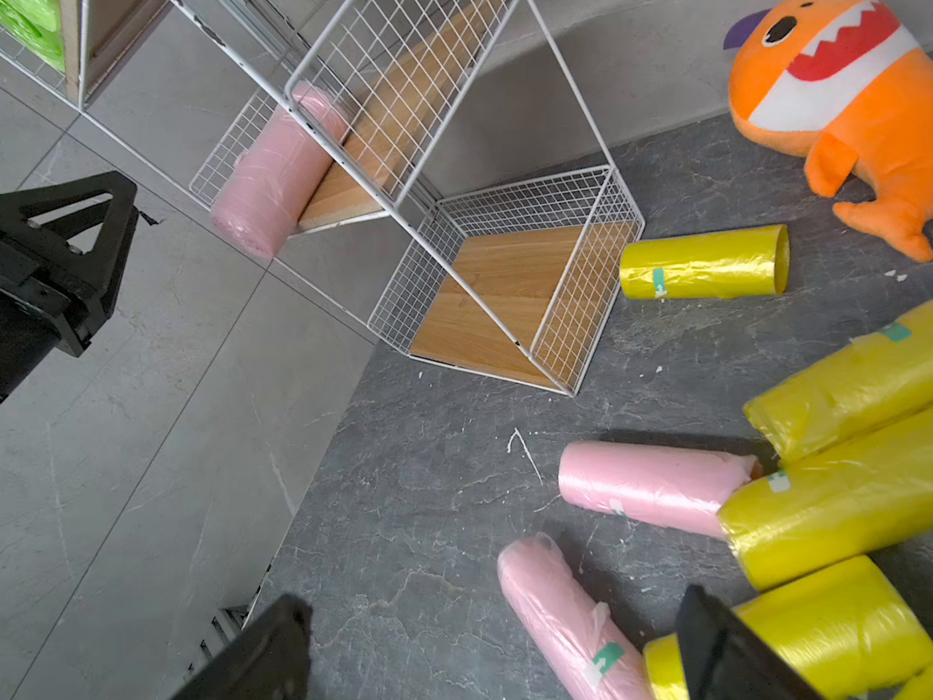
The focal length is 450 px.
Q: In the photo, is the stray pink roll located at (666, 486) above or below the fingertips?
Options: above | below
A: above
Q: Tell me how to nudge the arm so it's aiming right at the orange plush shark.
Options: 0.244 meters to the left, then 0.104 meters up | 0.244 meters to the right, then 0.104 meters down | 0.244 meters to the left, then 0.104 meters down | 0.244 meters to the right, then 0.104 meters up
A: 0.244 meters to the right, then 0.104 meters up
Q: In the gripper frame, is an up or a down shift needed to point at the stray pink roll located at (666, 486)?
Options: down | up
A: down
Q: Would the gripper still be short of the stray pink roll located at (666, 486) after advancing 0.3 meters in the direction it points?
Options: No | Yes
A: No
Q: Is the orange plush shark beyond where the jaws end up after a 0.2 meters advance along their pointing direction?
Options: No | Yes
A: Yes
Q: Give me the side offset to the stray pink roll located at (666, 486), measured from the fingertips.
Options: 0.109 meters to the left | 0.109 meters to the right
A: 0.109 meters to the right
